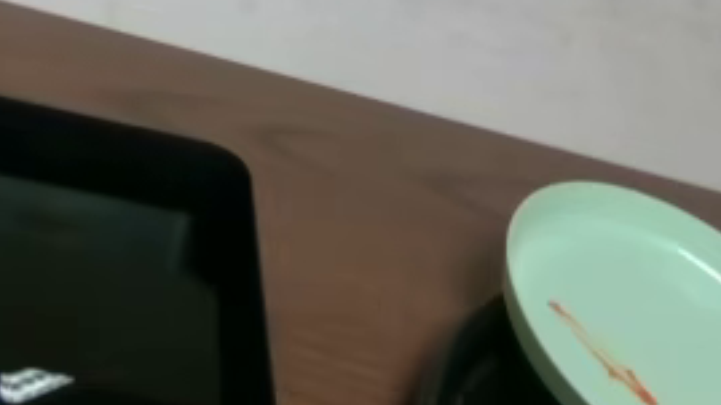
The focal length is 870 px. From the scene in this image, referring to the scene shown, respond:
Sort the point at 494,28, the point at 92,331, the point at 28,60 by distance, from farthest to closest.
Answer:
the point at 494,28
the point at 28,60
the point at 92,331

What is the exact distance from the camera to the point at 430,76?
63.5cm

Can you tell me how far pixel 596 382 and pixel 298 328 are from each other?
0.131 meters

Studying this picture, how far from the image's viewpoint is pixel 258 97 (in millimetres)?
582

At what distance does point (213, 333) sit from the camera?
0.366 m

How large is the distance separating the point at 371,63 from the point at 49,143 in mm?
283

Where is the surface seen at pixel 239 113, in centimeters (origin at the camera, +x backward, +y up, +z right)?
(-55.3, 5.7, -7.9)

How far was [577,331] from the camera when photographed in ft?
1.393

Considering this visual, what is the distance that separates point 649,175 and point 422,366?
1.174 ft

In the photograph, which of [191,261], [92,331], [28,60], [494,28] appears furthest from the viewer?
[494,28]

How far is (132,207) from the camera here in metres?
0.420

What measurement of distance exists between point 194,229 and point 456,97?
284 mm

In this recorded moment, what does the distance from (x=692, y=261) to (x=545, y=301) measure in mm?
113

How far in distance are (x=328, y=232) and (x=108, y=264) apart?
13.2cm

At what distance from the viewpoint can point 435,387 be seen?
362 millimetres

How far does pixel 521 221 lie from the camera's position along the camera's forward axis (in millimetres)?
453

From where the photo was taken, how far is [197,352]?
1.159 ft

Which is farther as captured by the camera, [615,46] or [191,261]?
[615,46]

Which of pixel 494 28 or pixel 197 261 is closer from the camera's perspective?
pixel 197 261

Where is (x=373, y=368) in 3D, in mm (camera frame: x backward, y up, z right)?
(-389, -73, 4)

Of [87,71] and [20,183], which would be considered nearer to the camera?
[20,183]

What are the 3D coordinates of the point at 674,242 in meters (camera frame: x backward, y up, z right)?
(-0.501, -0.021, 0.164)

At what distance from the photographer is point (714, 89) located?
0.662 m
